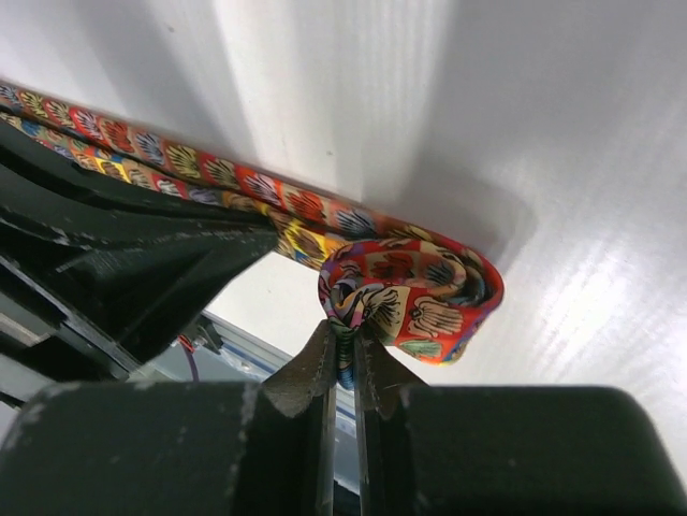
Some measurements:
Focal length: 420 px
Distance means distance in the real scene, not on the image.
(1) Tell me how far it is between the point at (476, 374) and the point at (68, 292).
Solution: 19.7 centimeters
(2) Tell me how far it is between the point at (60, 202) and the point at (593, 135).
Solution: 14.5 centimeters
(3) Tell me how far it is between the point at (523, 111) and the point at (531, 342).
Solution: 11.1 centimeters
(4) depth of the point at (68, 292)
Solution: 12.3 centimeters
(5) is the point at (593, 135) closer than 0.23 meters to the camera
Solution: Yes
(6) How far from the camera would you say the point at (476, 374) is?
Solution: 23.2 centimeters
